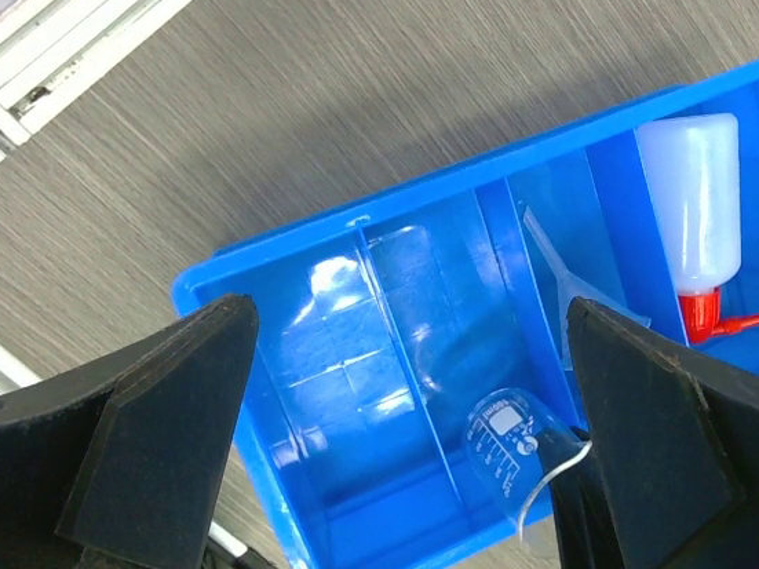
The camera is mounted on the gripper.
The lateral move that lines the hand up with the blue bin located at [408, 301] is 5 millimeters left.
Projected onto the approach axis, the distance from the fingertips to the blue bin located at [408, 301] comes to 112 millimeters.
